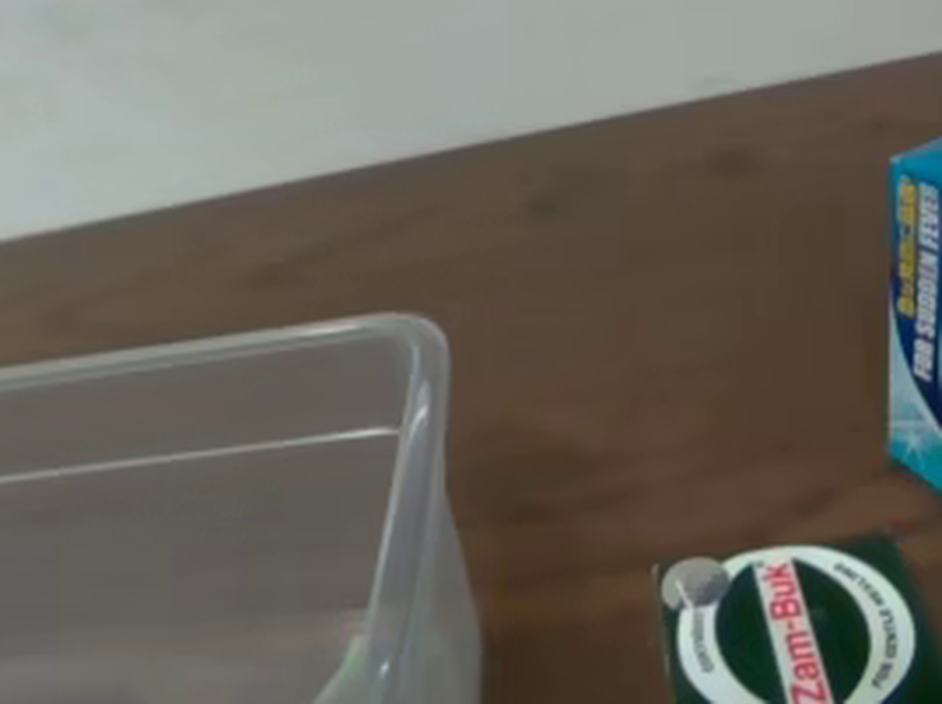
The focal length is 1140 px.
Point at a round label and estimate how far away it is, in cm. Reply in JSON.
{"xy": [800, 642], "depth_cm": 26.9}
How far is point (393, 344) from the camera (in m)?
0.293
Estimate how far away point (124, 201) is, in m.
0.610
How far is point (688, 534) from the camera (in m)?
0.344
